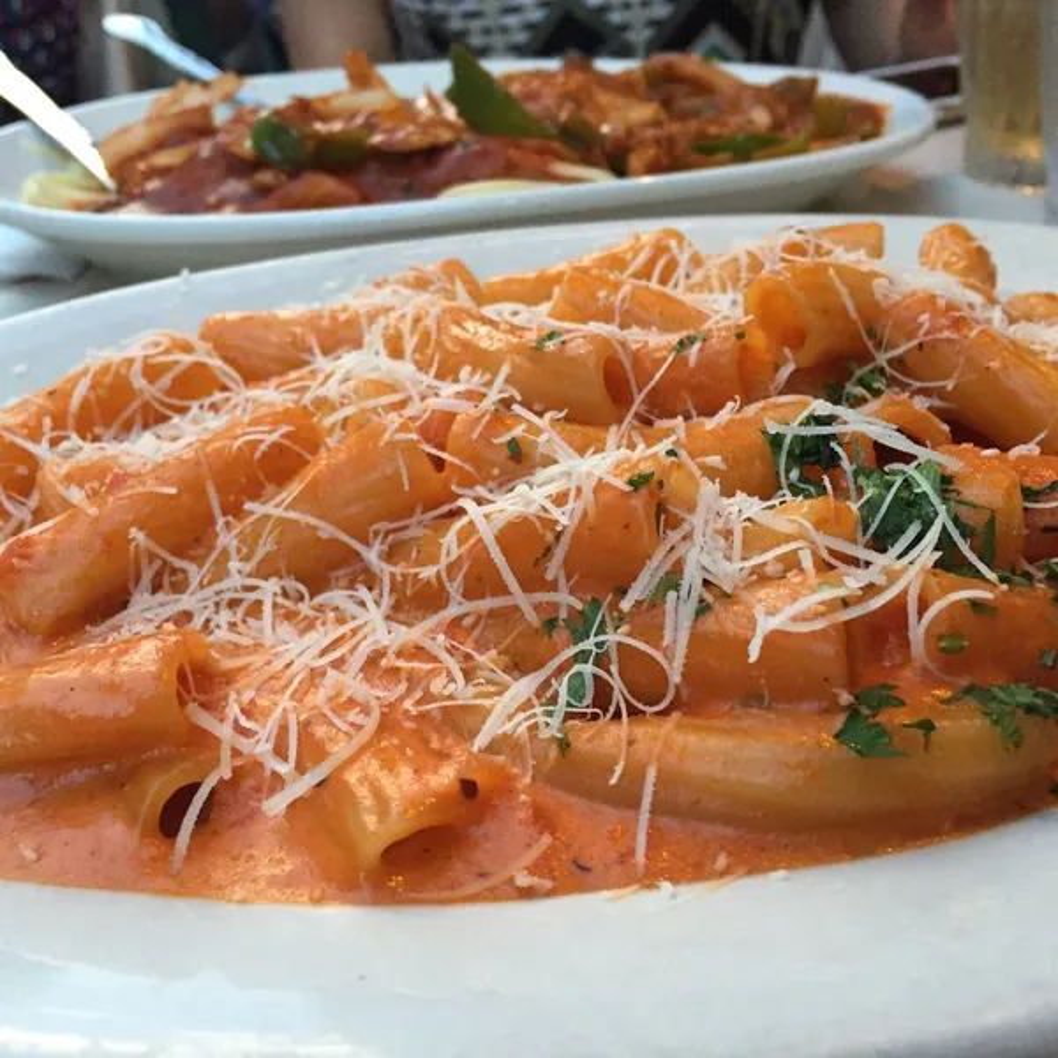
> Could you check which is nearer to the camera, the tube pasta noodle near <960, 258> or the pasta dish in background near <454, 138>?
the tube pasta noodle
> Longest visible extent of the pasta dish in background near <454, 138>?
26.5 centimeters
